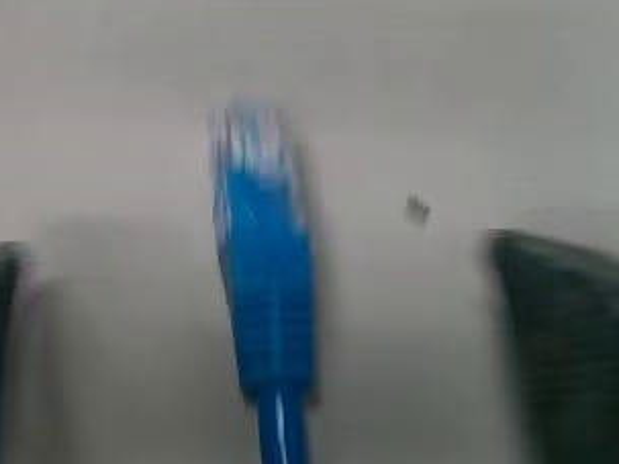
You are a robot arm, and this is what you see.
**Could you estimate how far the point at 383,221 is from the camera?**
11.7 cm

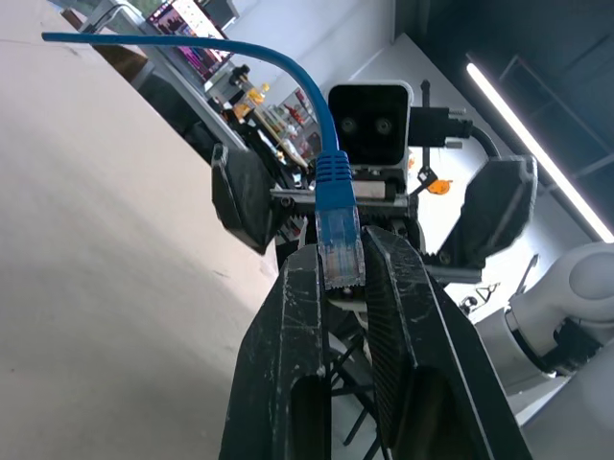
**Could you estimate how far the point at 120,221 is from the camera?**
27.6 cm

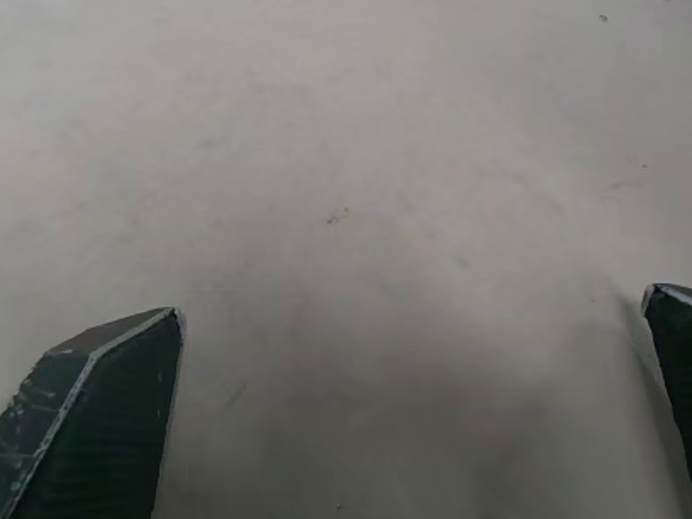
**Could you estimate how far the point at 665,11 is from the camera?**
15.0 cm

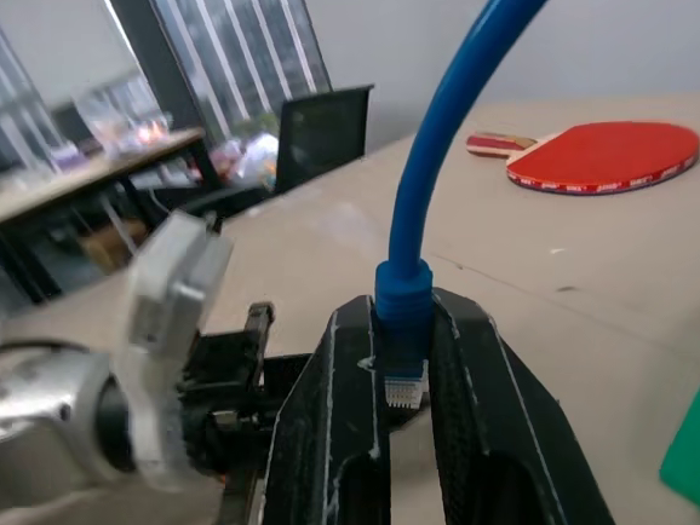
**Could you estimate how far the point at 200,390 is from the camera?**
18.7 cm

